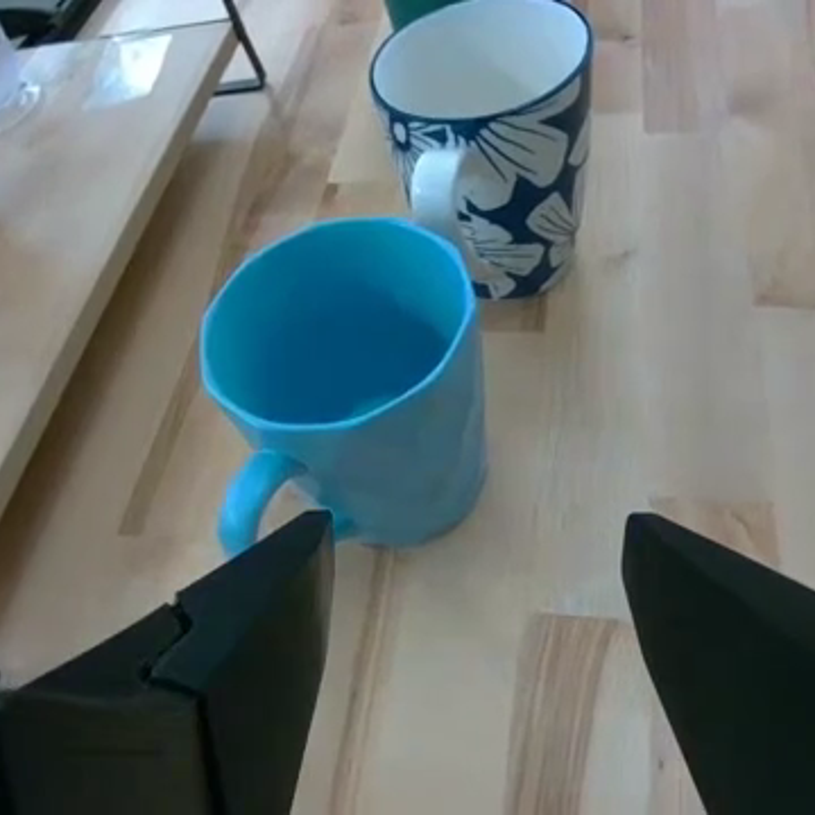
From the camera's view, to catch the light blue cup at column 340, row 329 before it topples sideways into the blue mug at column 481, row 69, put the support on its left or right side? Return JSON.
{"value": "right"}
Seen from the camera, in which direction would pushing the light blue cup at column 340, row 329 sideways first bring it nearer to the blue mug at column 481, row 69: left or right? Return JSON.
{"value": "right"}
